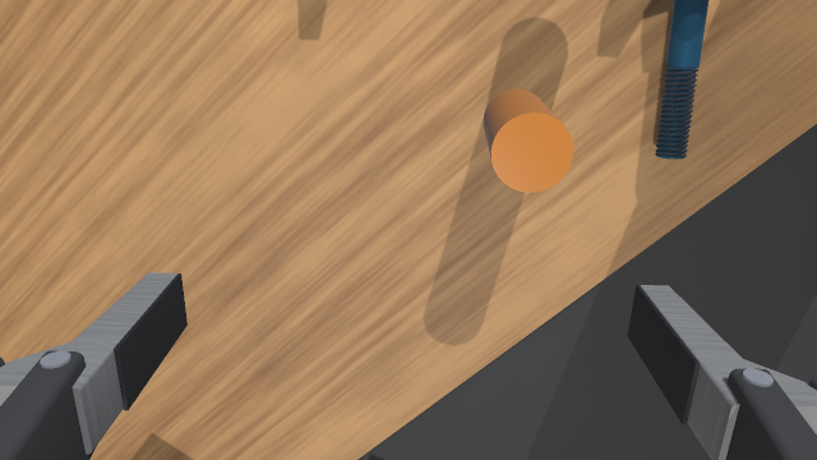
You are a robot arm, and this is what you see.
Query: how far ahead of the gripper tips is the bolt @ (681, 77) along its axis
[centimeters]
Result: 10.6cm
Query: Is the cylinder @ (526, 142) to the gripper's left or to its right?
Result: Right
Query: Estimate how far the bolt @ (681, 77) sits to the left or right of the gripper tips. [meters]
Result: 0.101m right
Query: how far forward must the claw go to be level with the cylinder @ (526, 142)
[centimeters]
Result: 6.5cm
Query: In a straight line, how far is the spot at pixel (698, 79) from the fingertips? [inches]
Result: 6.7in
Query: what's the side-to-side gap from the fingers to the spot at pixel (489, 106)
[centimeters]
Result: 3.1cm right
